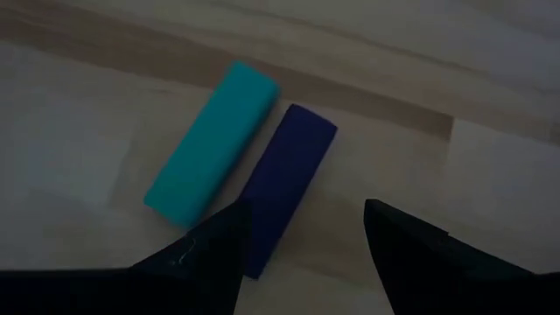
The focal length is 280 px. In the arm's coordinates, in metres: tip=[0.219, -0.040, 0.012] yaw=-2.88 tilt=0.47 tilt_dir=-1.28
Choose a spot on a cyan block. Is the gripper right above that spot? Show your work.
Cyan block: pixel (213, 143)
Spot straight below the gripper: (305, 203)
Error right in the image ≈ -0.041 m
Error up in the image ≈ 0.025 m
Image right, in the arm's axes = (cos(yaw), sin(yaw)) = (cos(-2.88), sin(-2.88)) = (-0.966, -0.259)
Image up, in the arm's axes = (-sin(yaw), cos(yaw)) = (0.259, -0.966)
Move = error right × image right + error up × image up = -0.041 × (-0.966, -0.259) + 0.025 × (0.259, -0.966) = (0.046, -0.014) m
New position = tip + move = (0.219, -0.040) + (0.046, -0.014) = (0.265, -0.054) m
Length of the move = √(0.046² + (-0.014)²) = 0.048 m
Lined up (within 0.02 m)? 0.048 ≥ 0.02, so no
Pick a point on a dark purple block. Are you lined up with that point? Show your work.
Dark purple block: pixel (283, 187)
Spot straight below the gripper: (305, 203)
Error right in the image ≈ -0.011 m
Error up in the image ≈ 0.007 m
Image right, in the arm's axes = (cos(yaw), sin(yaw)) = (cos(-2.88), sin(-2.88)) = (-0.966, -0.259)
Image up, in the arm's axes = (-sin(yaw), cos(yaw)) = (0.259, -0.966)
Move = error right × image right + error up × image up = -0.011 × (-0.966, -0.259) + 0.007 × (0.259, -0.966) = (0.012, -0.004) m
New position = tip + move = (0.219, -0.040) + (0.012, -0.004) = (0.231, -0.044) m
Length of the move = √(0.012² + (-0.004)²) = 0.013 m
Lined up (within 0.02 m)? 0.013 < 0.02, so yes
